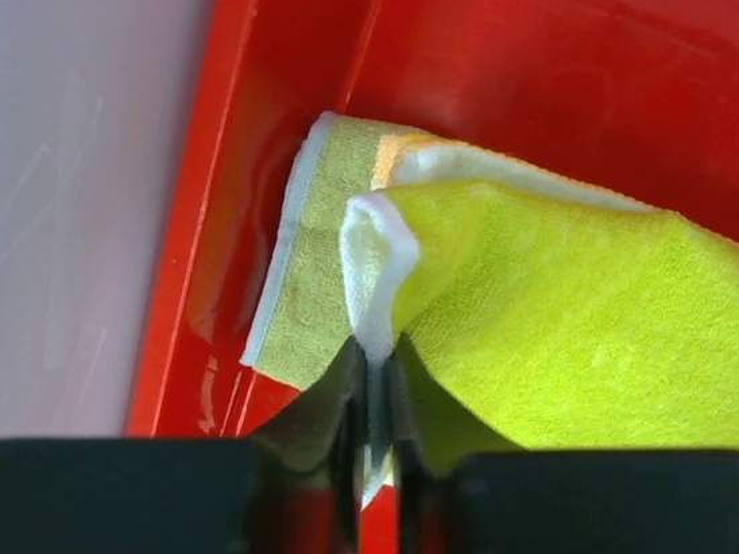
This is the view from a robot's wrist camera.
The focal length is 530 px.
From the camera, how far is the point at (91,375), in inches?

8.1 in

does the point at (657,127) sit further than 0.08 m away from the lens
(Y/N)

Y

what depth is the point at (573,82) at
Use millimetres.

192 mm

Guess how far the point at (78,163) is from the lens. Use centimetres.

15.2 cm

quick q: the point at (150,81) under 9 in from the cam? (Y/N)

Y

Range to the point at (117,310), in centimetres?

20.4 cm

